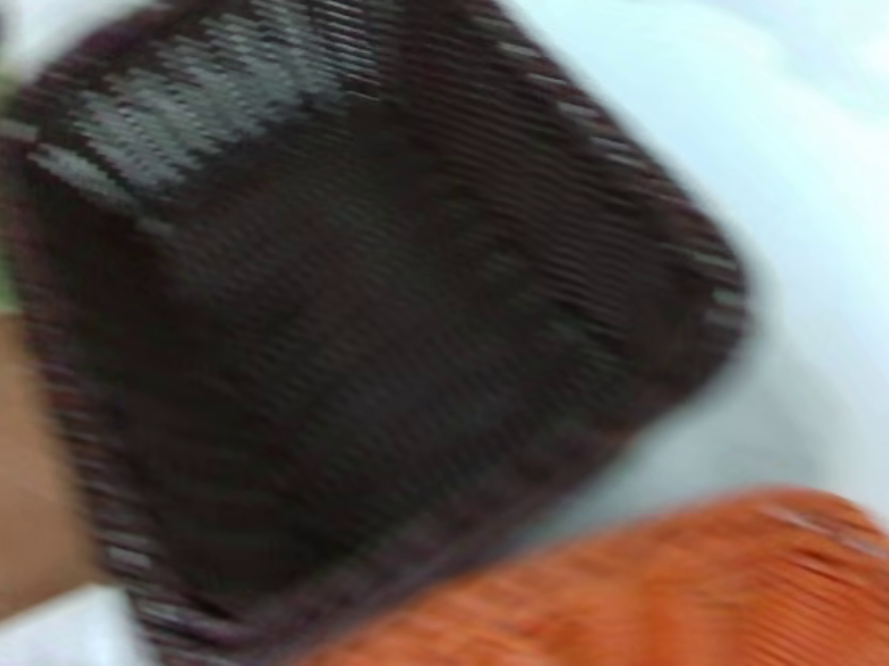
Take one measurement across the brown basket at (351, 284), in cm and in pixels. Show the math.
True size ≈ 20.6 cm
Opposite edges: (56, 415), (620, 129)
Size in the image = √((620 − 56)² + (415 − 129)²) = 632 px
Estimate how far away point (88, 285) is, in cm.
37.4
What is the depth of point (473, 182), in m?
0.425
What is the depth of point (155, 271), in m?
0.434
